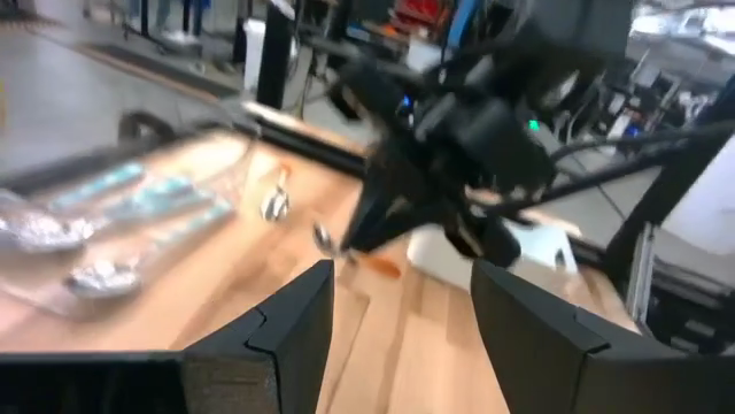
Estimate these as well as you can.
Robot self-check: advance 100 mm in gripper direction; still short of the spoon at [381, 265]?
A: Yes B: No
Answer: A
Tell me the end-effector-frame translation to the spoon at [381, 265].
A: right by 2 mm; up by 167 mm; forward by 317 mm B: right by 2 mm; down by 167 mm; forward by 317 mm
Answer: B
